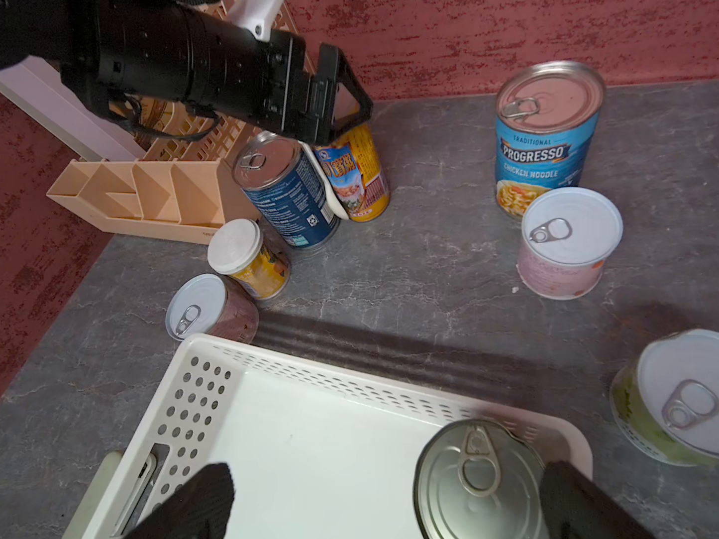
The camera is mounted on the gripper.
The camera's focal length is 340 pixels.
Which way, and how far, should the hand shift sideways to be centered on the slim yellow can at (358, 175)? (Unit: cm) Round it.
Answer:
Roughly 3 cm to the left for the slim yellow can at (358, 175).
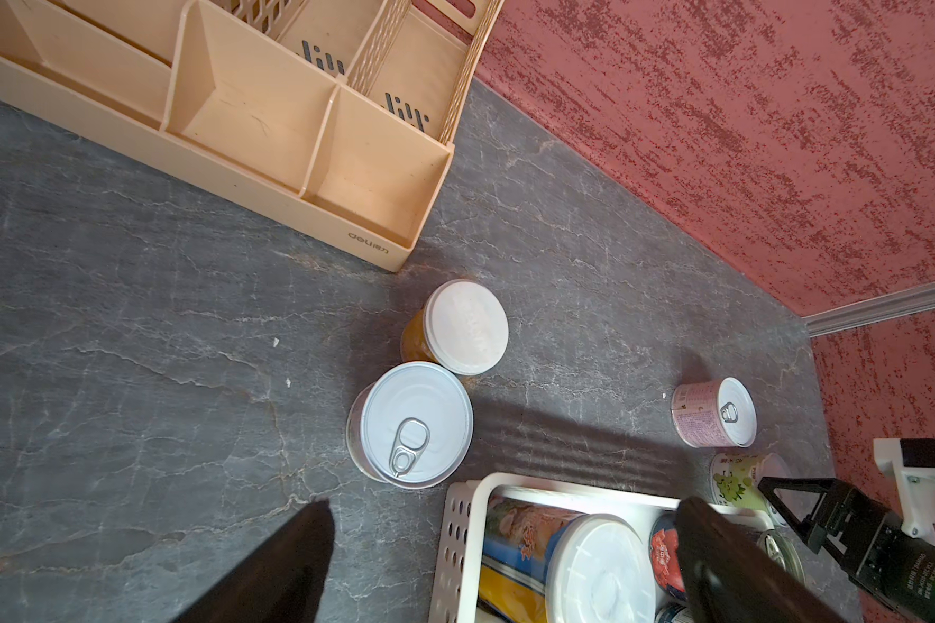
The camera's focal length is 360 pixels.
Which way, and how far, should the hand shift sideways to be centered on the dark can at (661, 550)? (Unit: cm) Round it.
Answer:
Roughly 16 cm to the right for the dark can at (661, 550).
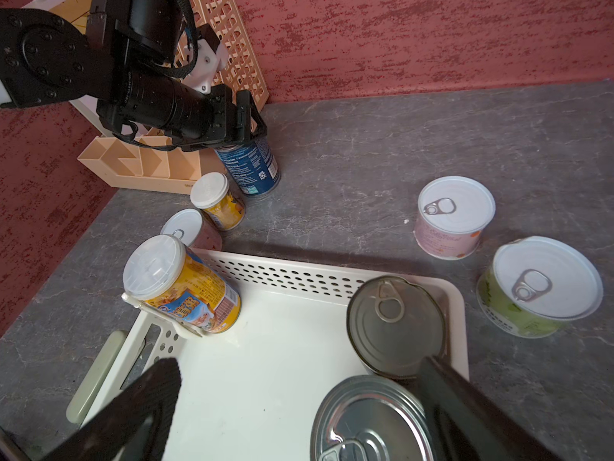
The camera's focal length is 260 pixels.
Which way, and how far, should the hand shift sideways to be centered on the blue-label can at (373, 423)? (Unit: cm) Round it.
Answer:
Roughly 5 cm to the right for the blue-label can at (373, 423).
